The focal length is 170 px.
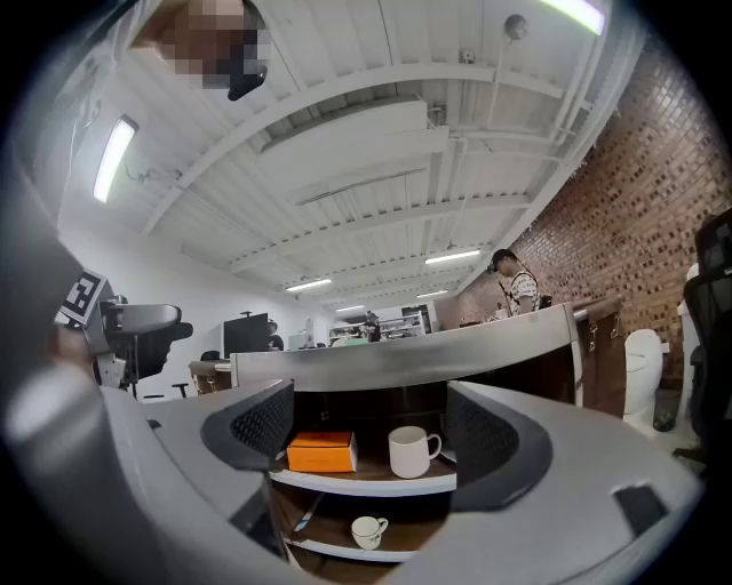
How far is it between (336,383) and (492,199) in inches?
141.56

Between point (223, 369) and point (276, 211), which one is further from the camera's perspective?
point (276, 211)

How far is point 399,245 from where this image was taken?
3.753 meters

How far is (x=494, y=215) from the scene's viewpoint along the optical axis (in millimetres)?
2852

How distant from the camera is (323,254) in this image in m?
3.645

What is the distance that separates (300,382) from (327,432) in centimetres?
24.8

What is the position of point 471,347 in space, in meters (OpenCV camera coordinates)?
(0.167, 0.088, 0.248)

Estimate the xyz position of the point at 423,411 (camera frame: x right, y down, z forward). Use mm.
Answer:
(227, 487, 610)

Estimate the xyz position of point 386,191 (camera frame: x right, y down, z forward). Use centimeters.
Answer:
(24.7, -143.3, 221.5)

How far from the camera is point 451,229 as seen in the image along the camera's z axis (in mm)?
3273

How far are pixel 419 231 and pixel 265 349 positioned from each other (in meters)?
3.574

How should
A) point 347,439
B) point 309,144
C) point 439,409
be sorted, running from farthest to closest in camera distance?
point 309,144 > point 439,409 > point 347,439

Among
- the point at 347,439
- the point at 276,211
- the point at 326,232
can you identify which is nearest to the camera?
the point at 347,439

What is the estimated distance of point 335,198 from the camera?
2187 mm

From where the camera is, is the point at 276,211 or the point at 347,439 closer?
the point at 347,439

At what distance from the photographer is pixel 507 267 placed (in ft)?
4.524

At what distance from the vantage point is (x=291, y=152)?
116.6 cm

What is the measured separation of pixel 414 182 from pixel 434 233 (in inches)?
60.51

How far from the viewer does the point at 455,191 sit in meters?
2.321

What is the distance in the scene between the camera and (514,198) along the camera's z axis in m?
2.371

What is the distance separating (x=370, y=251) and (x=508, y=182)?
3.014 meters

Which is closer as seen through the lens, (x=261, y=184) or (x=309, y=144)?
(x=309, y=144)

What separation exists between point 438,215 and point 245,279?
14.627 ft
